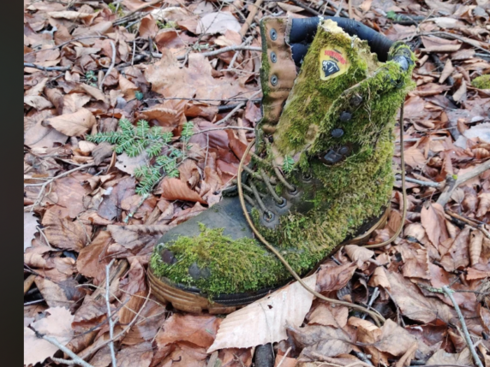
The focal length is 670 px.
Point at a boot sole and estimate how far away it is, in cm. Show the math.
Position in the image: (235, 300)
Opposite edges: (161, 300), (384, 225)
Apparent size = √((384 - 161)² + (300 - 225)²) = 235 px
Real size ≈ 24.0 cm
Distance = focal length · real size / apparent size = 670 · 24.0 / 235 = 68.4 cm
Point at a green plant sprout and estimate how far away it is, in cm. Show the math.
Position in the image: (151, 147)
Opposite edges: (91, 134), (178, 163)
Apparent size = √((178 - 91)² + (163 - 134)²) = 92 px
Real size ≈ 12.8 cm
Distance = focal length · real size / apparent size = 670 · 12.8 / 92 = 93.2 cm
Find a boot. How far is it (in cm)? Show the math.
Position in the image: (296, 167)
Opposite edges: (199, 311), (380, 35)
Apparent size = √((380 - 199)² + (311 - 35)²) = 330 px
Real size ≈ 35.8 cm
Distance = focal length · real size / apparent size = 670 · 35.8 / 330 = 72.7 cm
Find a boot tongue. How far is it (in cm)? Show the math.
Position in the image: (319, 90)
Opposite edges: (276, 163), (351, 35)
Apparent size = √((351 - 276)² + (163 - 35)²) = 148 px
Real size ≈ 15.8 cm
Distance = focal length · real size / apparent size = 670 · 15.8 / 148 = 71.5 cm
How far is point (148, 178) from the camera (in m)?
0.871
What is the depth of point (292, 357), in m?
0.637
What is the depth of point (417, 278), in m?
0.733
